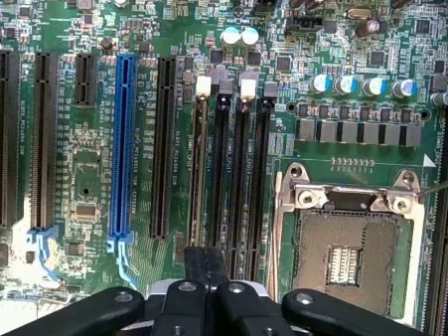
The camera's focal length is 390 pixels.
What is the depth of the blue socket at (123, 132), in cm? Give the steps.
Actual size ≈ 9.1 cm
Opposite edges: (119, 240), (127, 54)
Apparent size = √((127 − 119)² + (240 − 54)²) = 186 px
Depth = focal length × actual size ÷ apparent size = 390 × 9.1 ÷ 186 = 19.1 cm
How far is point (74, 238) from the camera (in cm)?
20.5
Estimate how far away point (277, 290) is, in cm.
20.0
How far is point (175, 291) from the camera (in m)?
0.110
